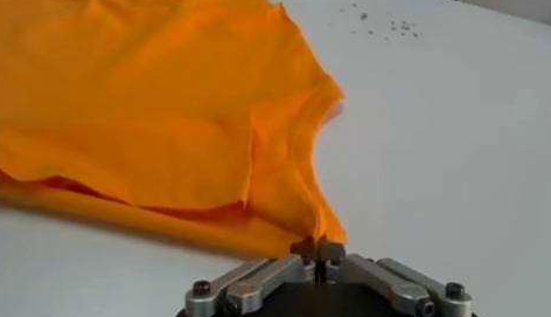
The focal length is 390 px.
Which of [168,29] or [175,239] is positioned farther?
[168,29]

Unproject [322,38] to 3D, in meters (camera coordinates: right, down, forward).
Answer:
(0.053, -0.134, 0.429)

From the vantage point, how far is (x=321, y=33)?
17.21 inches

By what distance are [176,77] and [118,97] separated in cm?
5.2

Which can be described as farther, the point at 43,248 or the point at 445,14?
the point at 445,14

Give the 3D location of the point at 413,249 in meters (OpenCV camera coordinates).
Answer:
(0.091, 0.060, 0.249)

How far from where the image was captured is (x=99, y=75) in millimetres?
319

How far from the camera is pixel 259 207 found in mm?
266

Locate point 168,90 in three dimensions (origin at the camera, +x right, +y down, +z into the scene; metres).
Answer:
(-0.087, -0.055, 0.322)

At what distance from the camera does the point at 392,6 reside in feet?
1.73

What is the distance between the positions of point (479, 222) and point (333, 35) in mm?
262

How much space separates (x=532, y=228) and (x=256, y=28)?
313 millimetres

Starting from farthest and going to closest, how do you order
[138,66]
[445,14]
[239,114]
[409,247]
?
[445,14] > [138,66] > [239,114] > [409,247]

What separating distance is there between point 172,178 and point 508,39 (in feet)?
1.65

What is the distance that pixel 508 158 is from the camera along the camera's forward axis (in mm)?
332

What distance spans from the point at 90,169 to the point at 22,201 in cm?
4.0

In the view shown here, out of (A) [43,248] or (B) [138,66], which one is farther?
(B) [138,66]

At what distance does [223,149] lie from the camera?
281mm

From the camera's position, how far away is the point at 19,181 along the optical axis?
9.39 inches

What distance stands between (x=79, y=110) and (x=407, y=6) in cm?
45.0

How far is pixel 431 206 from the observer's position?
0.911ft

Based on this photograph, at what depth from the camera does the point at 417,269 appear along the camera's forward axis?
0.24 metres

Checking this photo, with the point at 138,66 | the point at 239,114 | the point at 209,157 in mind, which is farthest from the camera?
the point at 138,66
